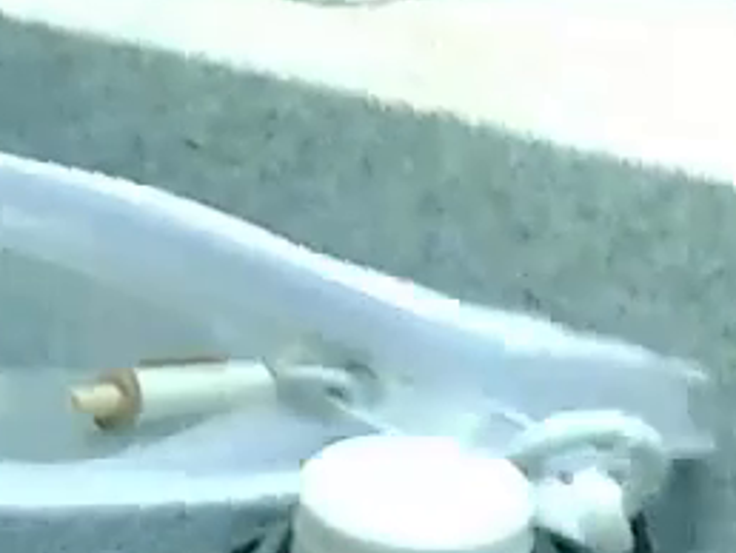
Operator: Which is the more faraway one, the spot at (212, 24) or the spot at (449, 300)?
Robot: The spot at (212, 24)
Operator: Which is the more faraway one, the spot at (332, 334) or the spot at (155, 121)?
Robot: The spot at (155, 121)
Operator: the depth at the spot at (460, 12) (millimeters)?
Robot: Around 438 millimetres
